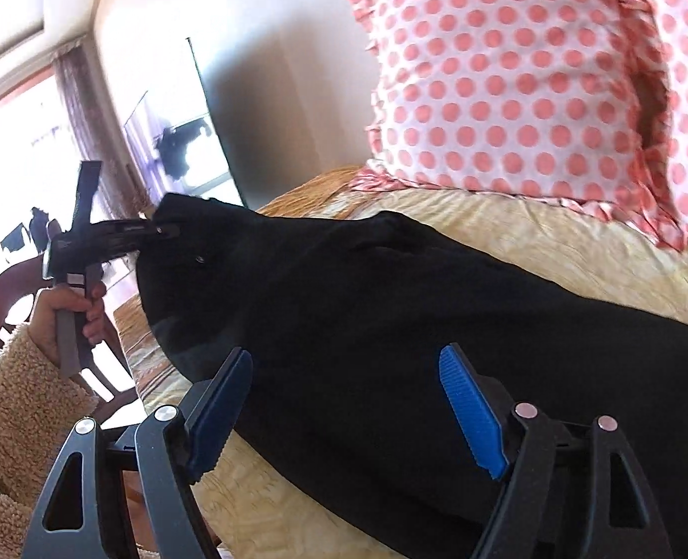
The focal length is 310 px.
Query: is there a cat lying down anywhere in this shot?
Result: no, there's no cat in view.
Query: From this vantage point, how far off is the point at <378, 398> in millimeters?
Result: ~164 millimeters
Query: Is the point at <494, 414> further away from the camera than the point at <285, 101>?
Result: No
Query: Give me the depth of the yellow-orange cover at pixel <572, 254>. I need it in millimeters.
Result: ~247 millimeters
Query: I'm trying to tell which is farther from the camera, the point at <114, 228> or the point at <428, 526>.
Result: The point at <114, 228>
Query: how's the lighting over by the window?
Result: it's very bright and washed out there.
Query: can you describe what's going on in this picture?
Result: a black garment is spread on a bed with a yellowish cover and polka dot pillows, while a hand in a fuzzy sleeve holds a gripper device at its far end and two blue-padded gripper fingers show in the foreground.
